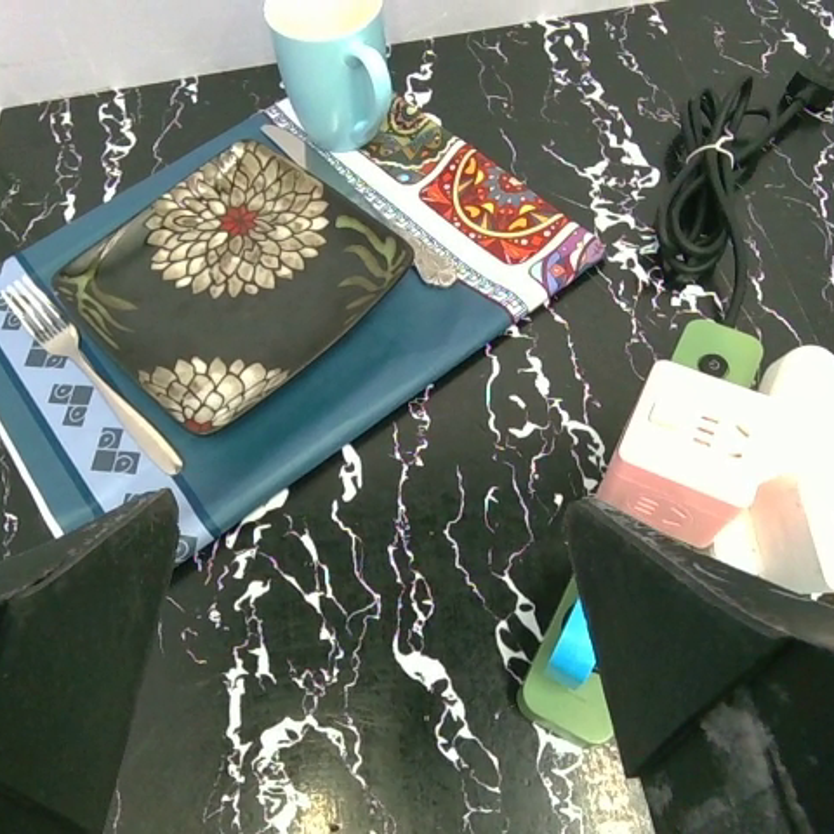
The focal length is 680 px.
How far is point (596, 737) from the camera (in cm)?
30.7
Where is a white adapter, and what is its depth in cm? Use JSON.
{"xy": [687, 468], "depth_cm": 29.6}
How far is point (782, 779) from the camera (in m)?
0.073
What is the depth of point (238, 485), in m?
0.404
